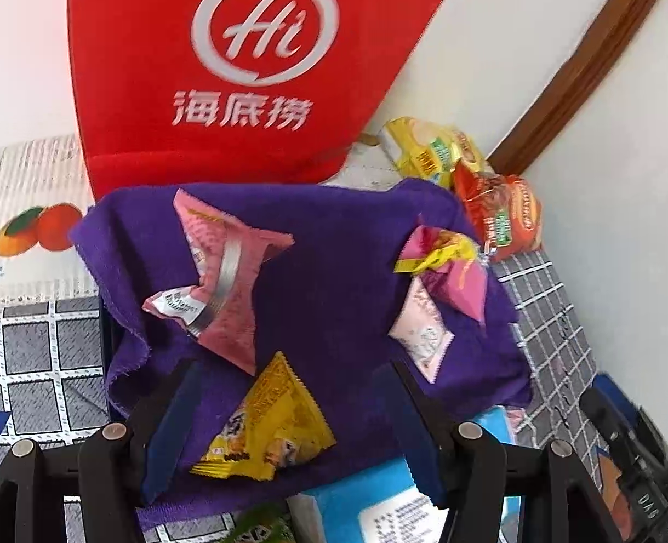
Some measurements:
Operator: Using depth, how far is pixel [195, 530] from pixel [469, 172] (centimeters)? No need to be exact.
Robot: approx. 42 centimeters
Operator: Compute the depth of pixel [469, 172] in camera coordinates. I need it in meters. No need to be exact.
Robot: approx. 0.36 meters
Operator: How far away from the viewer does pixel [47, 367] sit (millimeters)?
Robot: approx. 147 millimeters
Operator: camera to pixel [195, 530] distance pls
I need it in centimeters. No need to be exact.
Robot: approx. 14 centimeters
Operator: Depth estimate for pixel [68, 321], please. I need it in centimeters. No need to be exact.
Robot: approx. 17 centimeters
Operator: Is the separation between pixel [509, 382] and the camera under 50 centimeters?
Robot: yes
